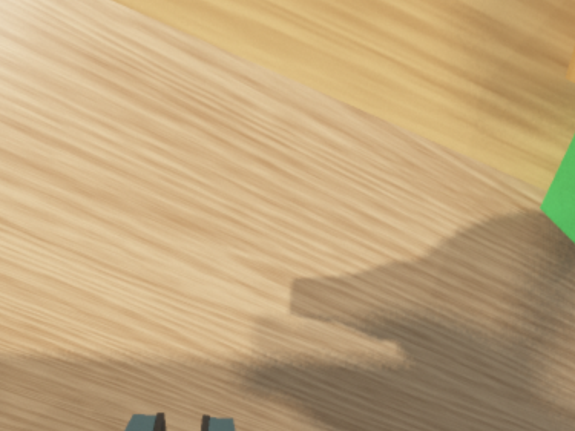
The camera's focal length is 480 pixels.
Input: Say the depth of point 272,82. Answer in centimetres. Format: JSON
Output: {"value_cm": 14.1}
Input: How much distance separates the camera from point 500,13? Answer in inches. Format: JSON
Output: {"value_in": 5.3}
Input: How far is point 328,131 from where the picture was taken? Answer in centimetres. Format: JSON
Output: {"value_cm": 14.9}
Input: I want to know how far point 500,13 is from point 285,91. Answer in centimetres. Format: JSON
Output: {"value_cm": 6.0}
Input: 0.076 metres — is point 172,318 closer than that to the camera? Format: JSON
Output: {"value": false}
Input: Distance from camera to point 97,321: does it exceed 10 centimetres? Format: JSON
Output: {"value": true}
